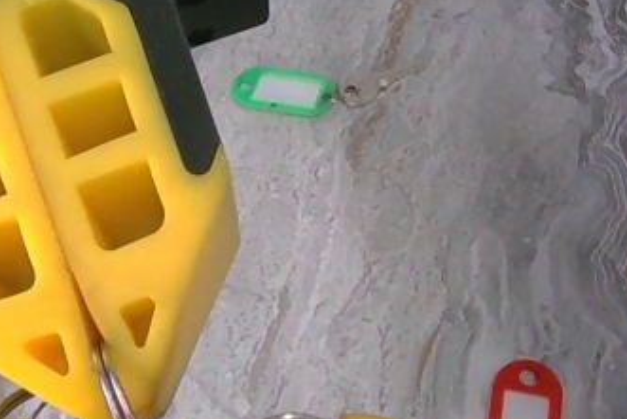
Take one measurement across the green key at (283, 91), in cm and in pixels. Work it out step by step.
True span ~ 4.9 cm
Edges: (232, 85), (335, 98)
Span in pixels = sqrt((335 - 232)**2 + (98 - 85)**2) = 104 px
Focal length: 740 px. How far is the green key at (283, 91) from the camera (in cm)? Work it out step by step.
Distance from the camera = focal length * true span / span in pixels = 740 * 4.9 / 104 = 34.9 cm
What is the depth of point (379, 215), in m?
0.30
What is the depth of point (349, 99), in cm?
33.0
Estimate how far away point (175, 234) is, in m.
0.10
